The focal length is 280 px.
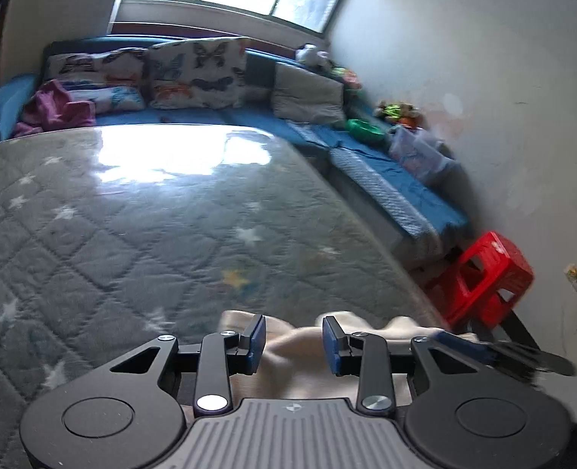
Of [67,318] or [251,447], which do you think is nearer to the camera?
[251,447]

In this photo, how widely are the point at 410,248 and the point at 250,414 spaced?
1.363m

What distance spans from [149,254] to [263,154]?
276mm

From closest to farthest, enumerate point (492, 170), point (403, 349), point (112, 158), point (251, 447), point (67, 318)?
point (251, 447) < point (403, 349) < point (67, 318) < point (112, 158) < point (492, 170)

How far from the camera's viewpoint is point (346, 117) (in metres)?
2.137

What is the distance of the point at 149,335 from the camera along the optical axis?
0.558ft

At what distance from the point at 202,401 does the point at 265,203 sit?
287mm

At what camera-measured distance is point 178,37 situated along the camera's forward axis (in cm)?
139.6

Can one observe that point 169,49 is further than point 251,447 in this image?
Yes

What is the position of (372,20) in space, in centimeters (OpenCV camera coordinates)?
(75.4, -198.9, 193.3)

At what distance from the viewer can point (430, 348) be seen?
0.274 feet

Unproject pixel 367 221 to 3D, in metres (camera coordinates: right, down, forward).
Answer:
(0.426, -0.071, 1.466)

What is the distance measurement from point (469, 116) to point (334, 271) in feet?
6.220

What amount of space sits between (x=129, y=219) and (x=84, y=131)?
24.0cm

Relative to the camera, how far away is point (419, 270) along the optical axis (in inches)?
61.27

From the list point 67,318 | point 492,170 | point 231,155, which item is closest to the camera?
point 67,318

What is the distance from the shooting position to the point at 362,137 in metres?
1.825

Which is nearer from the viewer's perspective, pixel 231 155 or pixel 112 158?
pixel 112 158

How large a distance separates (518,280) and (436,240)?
0.478 meters

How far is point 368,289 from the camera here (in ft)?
0.932

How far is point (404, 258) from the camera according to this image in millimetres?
1331

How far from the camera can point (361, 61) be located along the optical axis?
2159mm

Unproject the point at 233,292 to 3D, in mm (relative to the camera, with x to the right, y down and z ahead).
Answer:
(-46, 48, 226)
